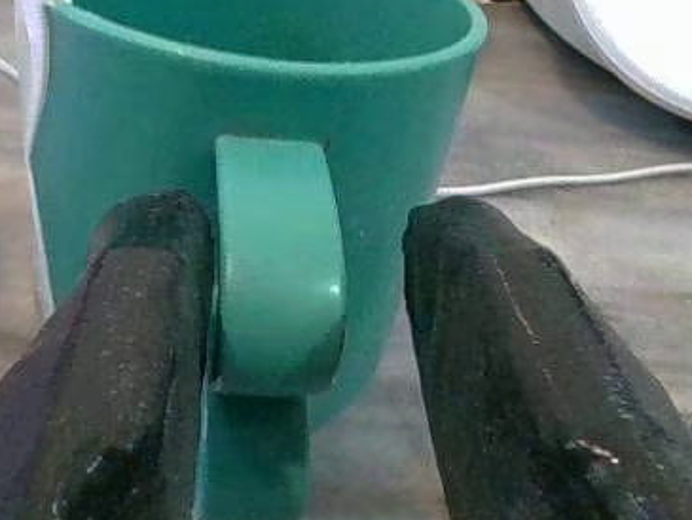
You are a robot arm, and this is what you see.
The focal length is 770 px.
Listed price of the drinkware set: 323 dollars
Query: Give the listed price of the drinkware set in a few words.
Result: 323 dollars
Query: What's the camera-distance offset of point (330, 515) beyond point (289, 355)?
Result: 0.065m.
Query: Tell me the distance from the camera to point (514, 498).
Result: 0.068m.
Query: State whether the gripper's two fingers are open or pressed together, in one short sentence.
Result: The gripper's fingers are open, with a gap between them.
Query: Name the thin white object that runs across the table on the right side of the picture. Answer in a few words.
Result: A white cable or cord
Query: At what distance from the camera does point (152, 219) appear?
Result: 0.093m.
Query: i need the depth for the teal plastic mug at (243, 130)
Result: 0.113m.
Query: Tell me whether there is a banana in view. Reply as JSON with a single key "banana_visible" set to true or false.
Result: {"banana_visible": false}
